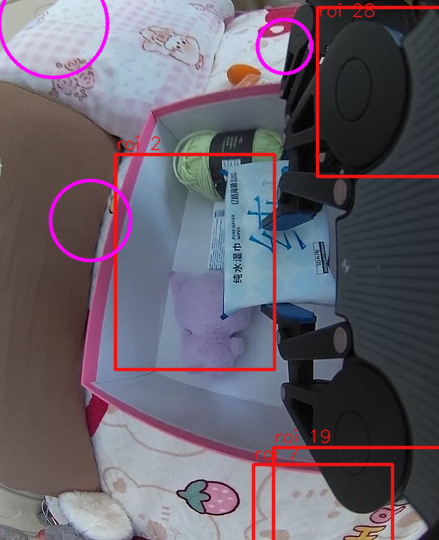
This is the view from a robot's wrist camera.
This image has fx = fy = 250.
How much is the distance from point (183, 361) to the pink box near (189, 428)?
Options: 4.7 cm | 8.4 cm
8.4 cm
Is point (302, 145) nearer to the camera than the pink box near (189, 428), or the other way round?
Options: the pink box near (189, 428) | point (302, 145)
point (302, 145)
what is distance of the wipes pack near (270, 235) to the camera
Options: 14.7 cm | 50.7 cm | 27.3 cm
14.7 cm
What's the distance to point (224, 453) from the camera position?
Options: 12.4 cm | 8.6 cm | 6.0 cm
12.4 cm
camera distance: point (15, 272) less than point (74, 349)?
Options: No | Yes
Yes
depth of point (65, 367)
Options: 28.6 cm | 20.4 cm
28.6 cm
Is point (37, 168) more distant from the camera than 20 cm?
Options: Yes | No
Yes
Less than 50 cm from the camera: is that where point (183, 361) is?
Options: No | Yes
Yes
